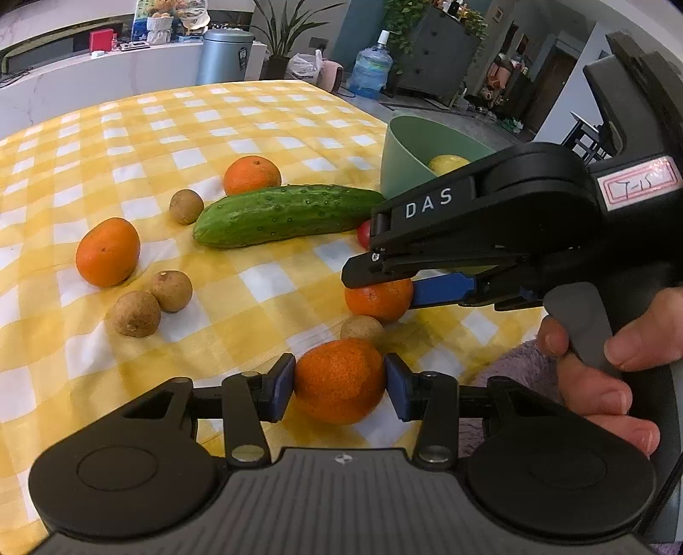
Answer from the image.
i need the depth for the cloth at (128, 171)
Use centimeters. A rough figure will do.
24

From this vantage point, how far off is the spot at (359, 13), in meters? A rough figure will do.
1.79

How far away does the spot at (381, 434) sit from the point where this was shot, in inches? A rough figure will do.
6

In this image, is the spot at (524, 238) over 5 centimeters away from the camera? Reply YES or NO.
YES.

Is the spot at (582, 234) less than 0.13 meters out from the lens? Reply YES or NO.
YES.

